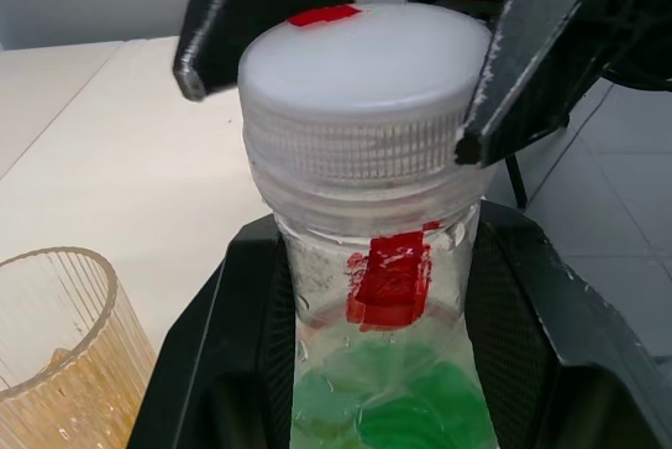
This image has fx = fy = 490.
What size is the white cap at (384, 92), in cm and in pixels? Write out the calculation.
Physical span ≈ 3.1 cm
Endpoints: (244, 118), (478, 76)
Apparent span = sqrt((478 - 244)^2 + (118 - 76)^2) = 238 px
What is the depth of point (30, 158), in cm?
44.0
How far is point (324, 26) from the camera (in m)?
0.073
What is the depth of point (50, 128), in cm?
48.3
